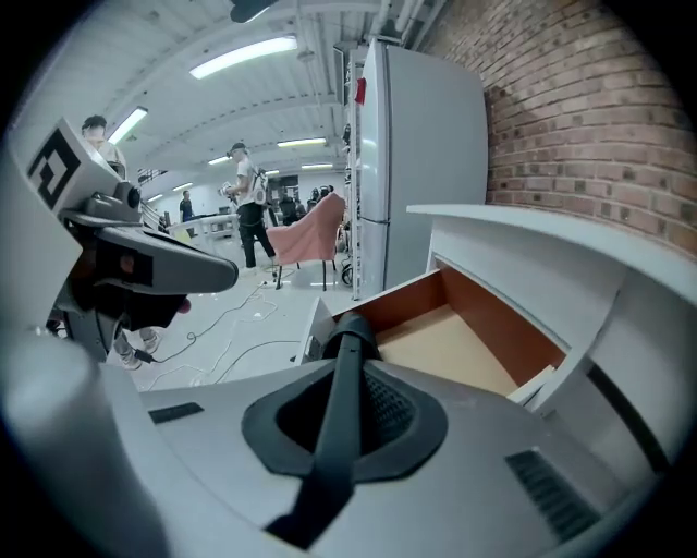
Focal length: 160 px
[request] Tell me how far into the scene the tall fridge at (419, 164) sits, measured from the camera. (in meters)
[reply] approximately 0.54 m
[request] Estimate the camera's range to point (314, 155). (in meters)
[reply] approximately 3.64 m
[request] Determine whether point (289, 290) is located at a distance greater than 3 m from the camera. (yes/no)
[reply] no
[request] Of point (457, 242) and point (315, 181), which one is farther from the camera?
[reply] point (315, 181)
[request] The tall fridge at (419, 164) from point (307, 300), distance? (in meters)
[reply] approximately 1.27 m
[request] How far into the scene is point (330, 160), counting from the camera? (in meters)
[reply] approximately 3.74 m
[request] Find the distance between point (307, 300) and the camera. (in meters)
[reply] approximately 1.42 m
